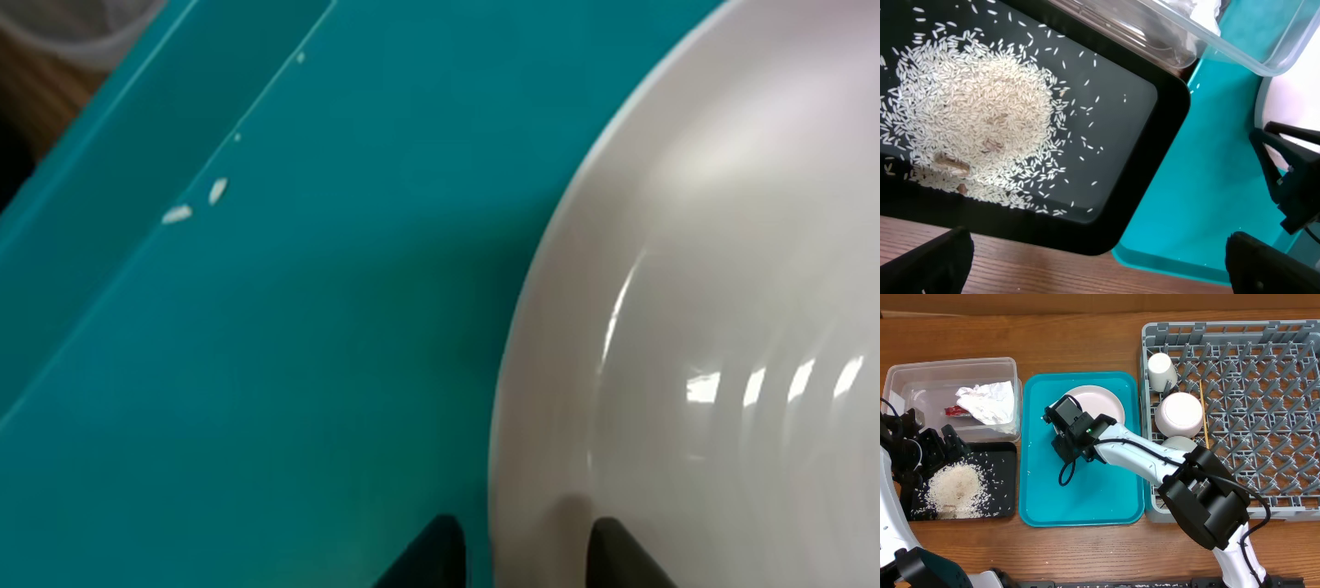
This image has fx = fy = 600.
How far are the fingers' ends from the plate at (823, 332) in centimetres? around 6.5 cm
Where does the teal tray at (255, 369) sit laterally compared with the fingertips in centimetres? 5.4 cm left
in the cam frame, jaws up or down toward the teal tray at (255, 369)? up
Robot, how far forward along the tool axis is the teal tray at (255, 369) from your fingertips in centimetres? around 3.3 cm
